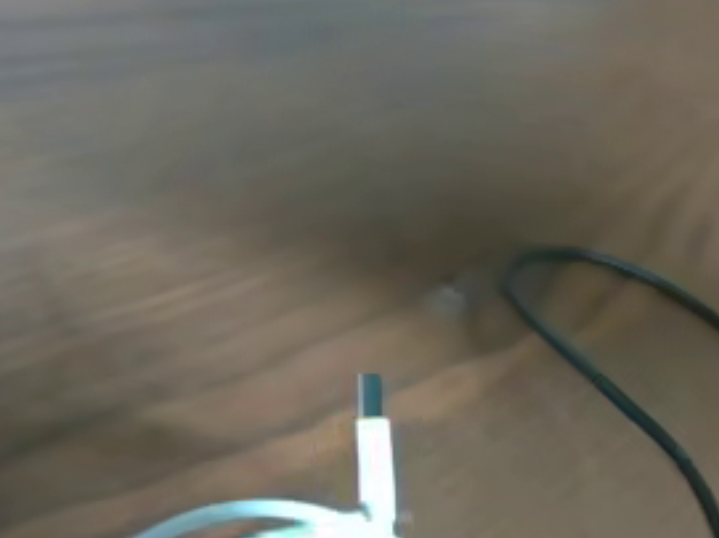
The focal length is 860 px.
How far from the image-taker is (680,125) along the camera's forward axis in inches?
19.16

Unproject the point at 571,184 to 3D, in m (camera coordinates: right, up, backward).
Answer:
(0.105, 0.041, -0.420)

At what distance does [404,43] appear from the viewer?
44.9cm

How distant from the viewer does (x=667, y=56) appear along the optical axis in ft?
1.741

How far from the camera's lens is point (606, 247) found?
39.9 cm

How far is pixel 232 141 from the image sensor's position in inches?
14.41

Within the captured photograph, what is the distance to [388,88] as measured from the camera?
1.387ft

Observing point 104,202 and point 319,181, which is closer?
point 104,202

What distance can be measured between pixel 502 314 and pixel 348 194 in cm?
8.2

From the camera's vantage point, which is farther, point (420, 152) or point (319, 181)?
point (420, 152)

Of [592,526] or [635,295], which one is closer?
[592,526]

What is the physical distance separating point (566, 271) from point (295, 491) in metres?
0.170

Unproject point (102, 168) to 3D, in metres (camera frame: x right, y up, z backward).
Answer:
(-0.096, 0.037, -0.336)

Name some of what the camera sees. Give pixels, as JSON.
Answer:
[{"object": "white plug", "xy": [378, 438]}]

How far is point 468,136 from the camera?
0.418 m

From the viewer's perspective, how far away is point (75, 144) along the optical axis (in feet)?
1.115

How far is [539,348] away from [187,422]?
5.74 inches

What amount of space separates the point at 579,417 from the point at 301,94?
190mm
